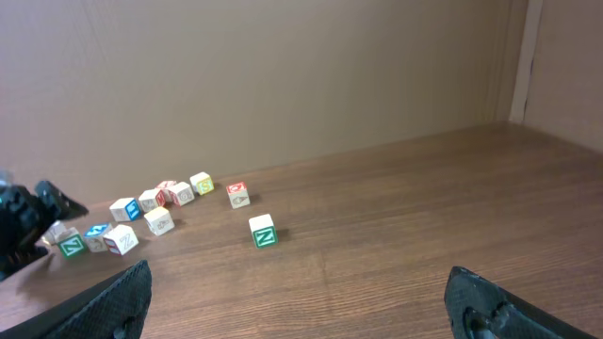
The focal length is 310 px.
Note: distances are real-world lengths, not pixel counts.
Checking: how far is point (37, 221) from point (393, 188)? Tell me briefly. From point (37, 221) to point (393, 188) it is 19.6 in.
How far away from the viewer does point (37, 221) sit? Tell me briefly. Along the camera's viewing axis, point (37, 221) is 15.3 in out.
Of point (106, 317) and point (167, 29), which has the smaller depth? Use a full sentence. Looking at point (106, 317) and point (167, 29), what sits nearer the lens is point (106, 317).
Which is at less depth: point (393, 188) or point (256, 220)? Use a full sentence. Of point (393, 188) and point (256, 220), the one in front from the camera's view is point (256, 220).
